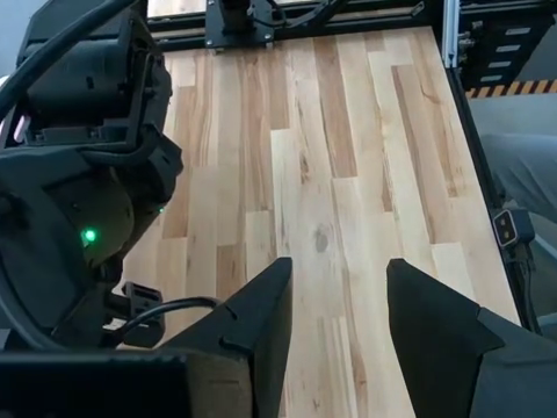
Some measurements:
Prompt: What's the distance to the spot at 254,238 from the camera position?
[a] 558 millimeters [b] 367 millimeters [c] 849 millimeters
Response: a

Prompt: Give the depth of the spot at 332,302 relative to the camera.
[a] 508 millimeters [b] 753 millimeters
Response: a

Prompt: Guess how far the spot at 461,366 is from the lens.
[a] 39 millimeters [b] 107 millimeters [c] 64 millimeters
Response: c

Prompt: What's the camera's distance to the spot at 224,43?
[a] 1333 millimeters [b] 365 millimeters [c] 697 millimeters
Response: c

